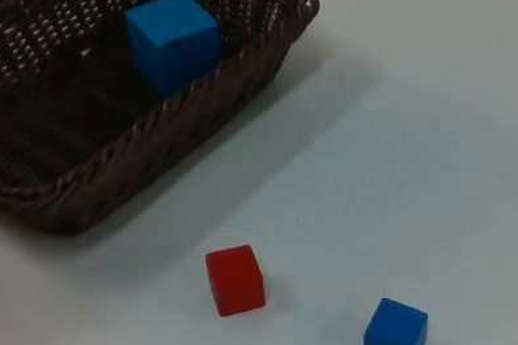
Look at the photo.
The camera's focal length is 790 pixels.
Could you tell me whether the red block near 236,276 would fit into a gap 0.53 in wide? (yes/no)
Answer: No.
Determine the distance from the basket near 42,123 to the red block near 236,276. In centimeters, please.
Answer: About 23.2 cm apart.
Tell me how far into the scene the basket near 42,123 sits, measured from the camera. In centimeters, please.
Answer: Around 58.9 cm.
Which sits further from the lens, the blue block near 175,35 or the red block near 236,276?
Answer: The blue block, by depth.
